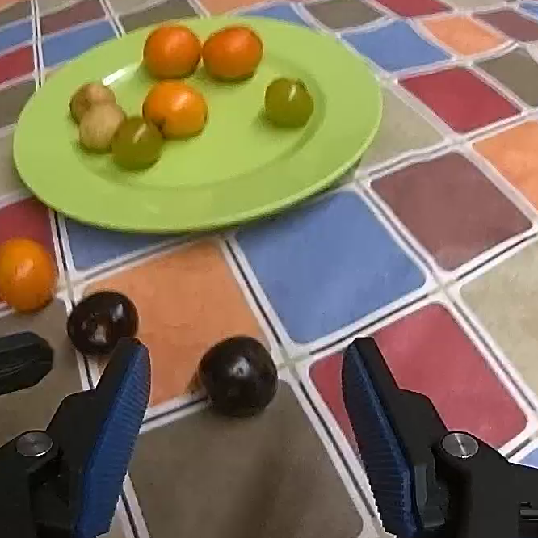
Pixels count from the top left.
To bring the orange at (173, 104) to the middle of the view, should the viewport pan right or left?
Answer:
left
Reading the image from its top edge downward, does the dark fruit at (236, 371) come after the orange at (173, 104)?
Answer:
yes
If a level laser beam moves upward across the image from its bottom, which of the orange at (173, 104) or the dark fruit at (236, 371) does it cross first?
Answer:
the dark fruit
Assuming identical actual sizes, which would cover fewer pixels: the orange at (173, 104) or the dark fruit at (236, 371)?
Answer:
the orange
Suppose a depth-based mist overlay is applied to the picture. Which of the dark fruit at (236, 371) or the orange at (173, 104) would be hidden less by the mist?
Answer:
the dark fruit
